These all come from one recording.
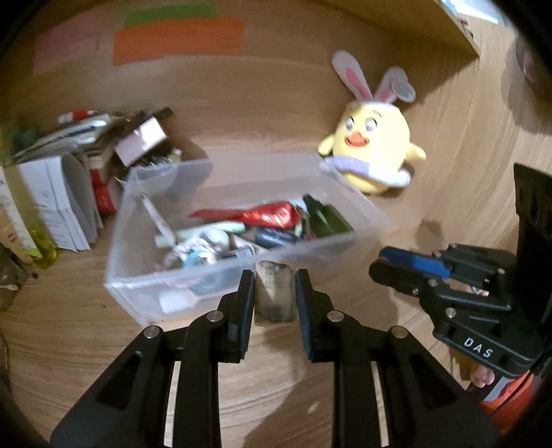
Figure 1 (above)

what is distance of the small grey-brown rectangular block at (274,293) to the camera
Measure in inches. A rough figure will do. 5 inches
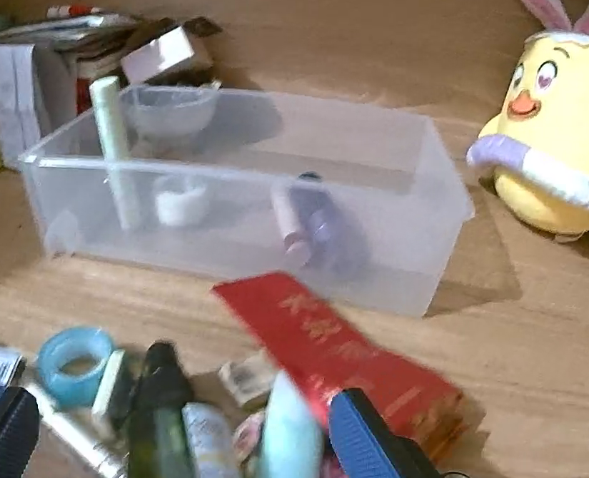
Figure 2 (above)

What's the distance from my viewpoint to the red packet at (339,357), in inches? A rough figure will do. 8 inches
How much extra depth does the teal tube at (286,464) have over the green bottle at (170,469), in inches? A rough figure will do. 1 inch
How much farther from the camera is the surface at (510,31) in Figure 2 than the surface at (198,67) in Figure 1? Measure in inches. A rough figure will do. 5 inches
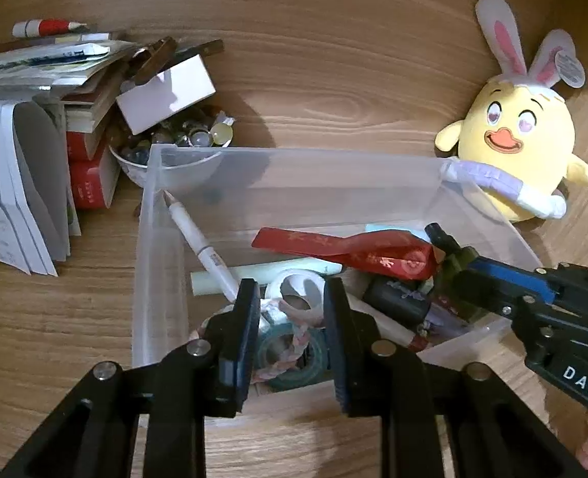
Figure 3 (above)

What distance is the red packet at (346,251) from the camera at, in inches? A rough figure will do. 8 inches
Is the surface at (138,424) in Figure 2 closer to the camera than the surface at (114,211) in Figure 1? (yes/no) yes
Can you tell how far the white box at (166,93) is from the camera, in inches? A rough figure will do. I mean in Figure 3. 8 inches
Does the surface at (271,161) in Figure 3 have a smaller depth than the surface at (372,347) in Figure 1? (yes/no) no
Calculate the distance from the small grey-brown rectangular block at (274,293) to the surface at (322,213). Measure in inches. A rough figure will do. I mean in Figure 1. 7 inches
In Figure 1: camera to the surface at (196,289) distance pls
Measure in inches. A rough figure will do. 6 inches
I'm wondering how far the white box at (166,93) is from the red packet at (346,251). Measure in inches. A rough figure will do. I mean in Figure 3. 7 inches
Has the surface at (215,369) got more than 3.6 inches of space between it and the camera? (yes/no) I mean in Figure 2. yes
